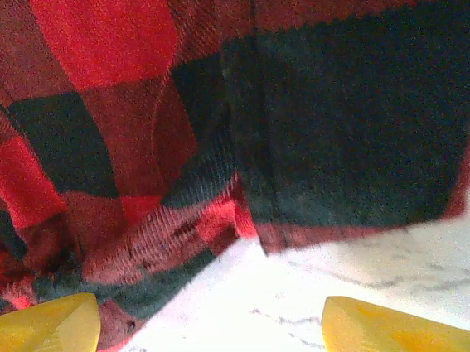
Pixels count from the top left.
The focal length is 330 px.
the plaid cloth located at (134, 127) sideways correction (centimetres; use signs: + is right) = -2.6
axial distance tip to the plaid cloth (centimetres) = 3.8
